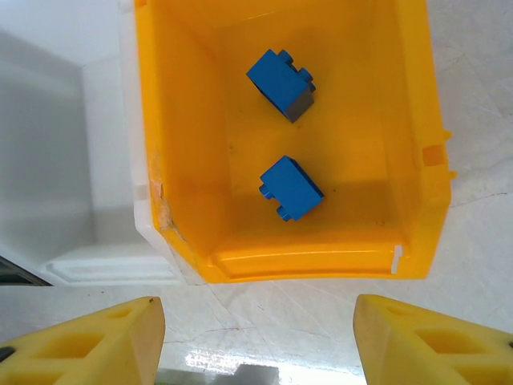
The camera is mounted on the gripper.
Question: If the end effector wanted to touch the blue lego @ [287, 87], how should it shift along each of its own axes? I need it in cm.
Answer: 1.7 to the right / 4.9 up / 11.0 forward

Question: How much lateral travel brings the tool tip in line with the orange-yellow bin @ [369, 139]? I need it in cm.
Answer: 6.8 to the right

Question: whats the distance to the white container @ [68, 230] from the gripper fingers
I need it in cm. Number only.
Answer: 18.1

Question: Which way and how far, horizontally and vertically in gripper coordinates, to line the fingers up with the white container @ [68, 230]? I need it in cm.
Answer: 13.1 to the left / 4.7 down

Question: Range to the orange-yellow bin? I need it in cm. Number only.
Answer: 18.7

